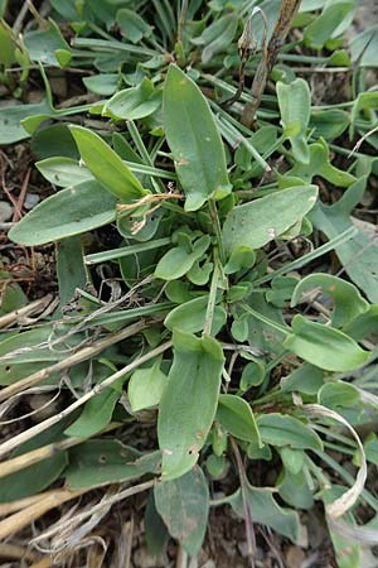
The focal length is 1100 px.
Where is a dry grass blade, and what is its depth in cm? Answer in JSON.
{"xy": [362, 472], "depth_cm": 31.3}
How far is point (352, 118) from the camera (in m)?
0.359
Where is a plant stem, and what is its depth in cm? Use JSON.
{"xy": [212, 297], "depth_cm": 31.7}
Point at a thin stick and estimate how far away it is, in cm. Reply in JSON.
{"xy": [95, 509], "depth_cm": 32.9}
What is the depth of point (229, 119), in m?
0.355
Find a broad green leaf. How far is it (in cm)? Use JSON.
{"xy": [188, 402], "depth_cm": 30.8}
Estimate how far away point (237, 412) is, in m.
0.310
